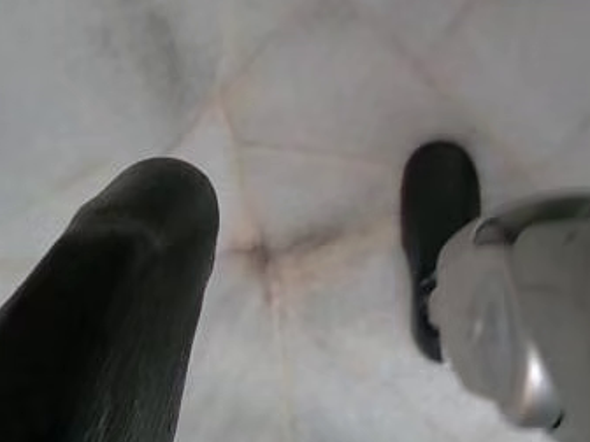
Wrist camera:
Query: Of the spot at column 562, row 307 and the spot at column 225, row 334, which sits deeper in the scene? Reply in plain English.
Result: The spot at column 225, row 334 is further away.
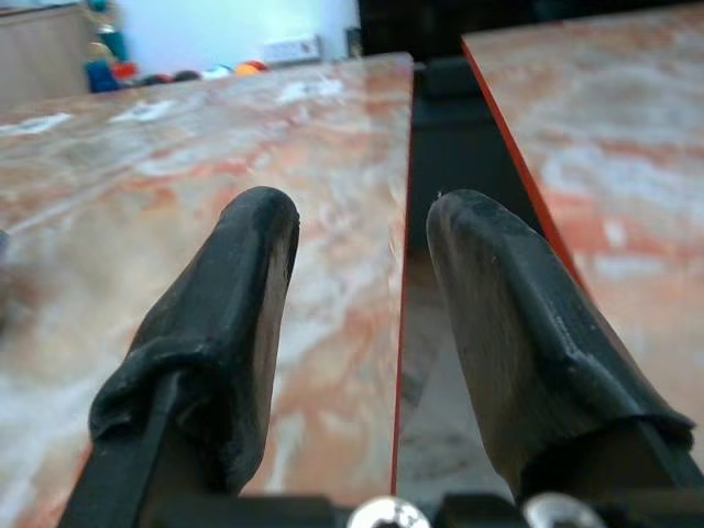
Query: Of the spot at column 298, row 449 and the spot at column 564, row 97, which sits deeper in the scene? Reply in plain English.
Result: The spot at column 564, row 97 is further away.
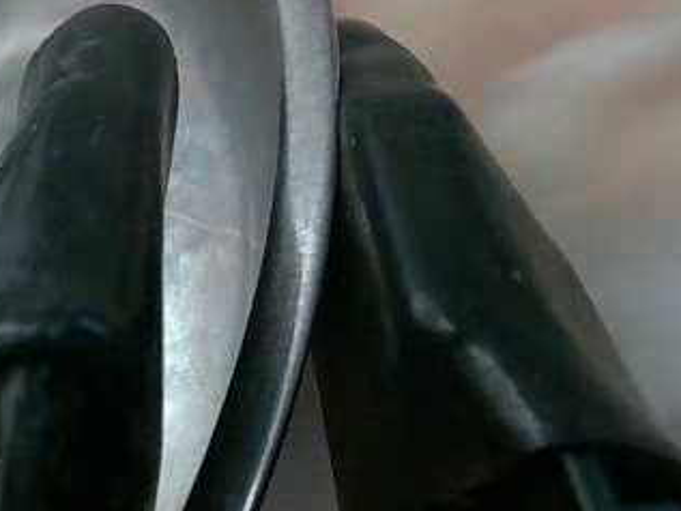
Query: Of the spot at column 237, row 215 and the spot at column 35, row 76, which sits deeper in the scene? Reply in plain English.
Result: The spot at column 237, row 215 is further away.
